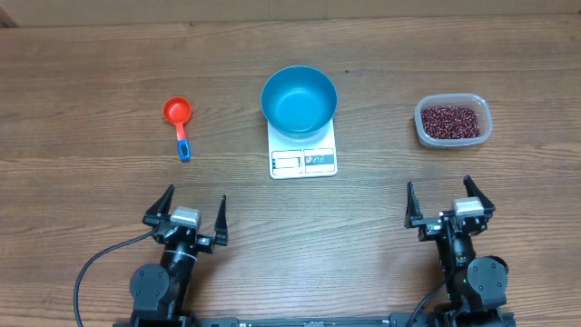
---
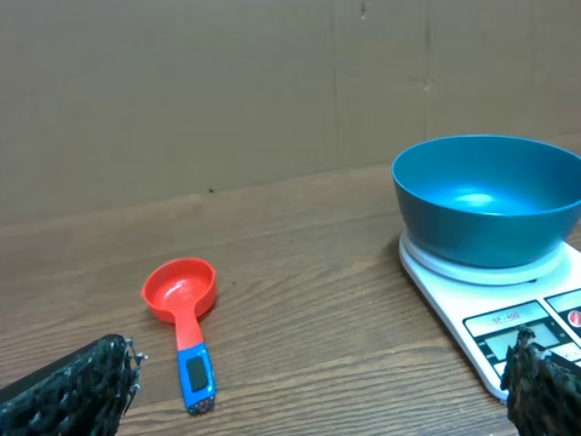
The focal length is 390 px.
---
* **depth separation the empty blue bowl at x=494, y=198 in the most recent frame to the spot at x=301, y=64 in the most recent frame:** 0.16 m.
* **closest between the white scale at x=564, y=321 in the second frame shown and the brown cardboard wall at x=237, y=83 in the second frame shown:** The white scale.
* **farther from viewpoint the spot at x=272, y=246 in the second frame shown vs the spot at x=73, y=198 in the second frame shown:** The spot at x=73, y=198 in the second frame shown.
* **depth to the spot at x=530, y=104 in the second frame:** 0.62 m.
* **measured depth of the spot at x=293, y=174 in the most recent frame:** 0.62 m.
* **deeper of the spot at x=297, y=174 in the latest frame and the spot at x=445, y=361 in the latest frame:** The spot at x=297, y=174 in the latest frame.
